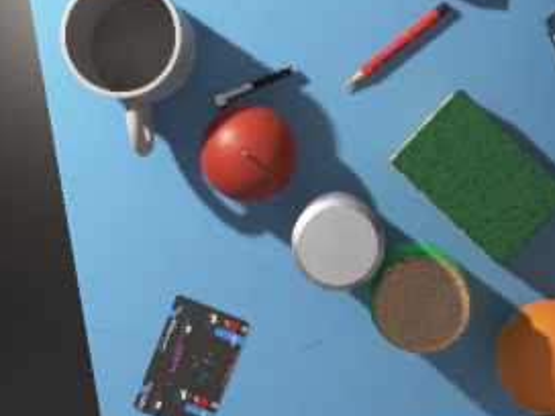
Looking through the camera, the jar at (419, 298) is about 70.3 cm away.
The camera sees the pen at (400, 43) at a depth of 79.2 cm.
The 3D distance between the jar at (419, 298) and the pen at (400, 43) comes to 18.4 cm.
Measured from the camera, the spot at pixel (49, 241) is 156.5 cm away.
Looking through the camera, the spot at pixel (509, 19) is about 79.6 cm away.
